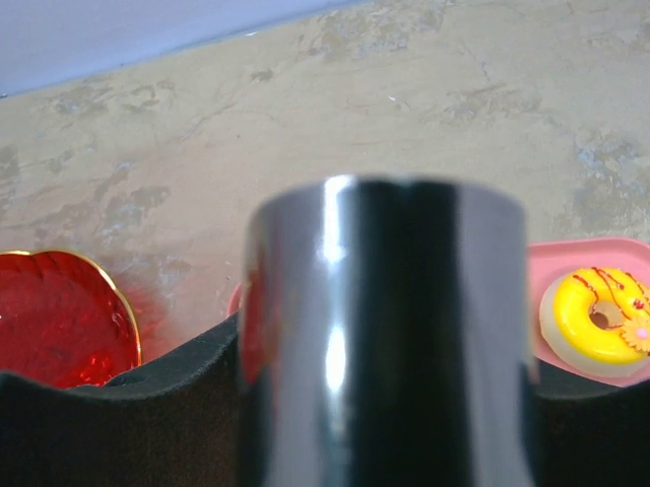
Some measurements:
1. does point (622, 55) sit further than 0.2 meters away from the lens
Yep
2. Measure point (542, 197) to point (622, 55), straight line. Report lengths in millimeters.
170 millimeters
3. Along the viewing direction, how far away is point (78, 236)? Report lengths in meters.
0.398 meters
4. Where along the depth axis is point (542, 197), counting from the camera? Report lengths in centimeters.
32.8 centimeters
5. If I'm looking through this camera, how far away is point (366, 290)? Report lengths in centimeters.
8.3 centimeters
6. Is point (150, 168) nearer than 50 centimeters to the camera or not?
Yep
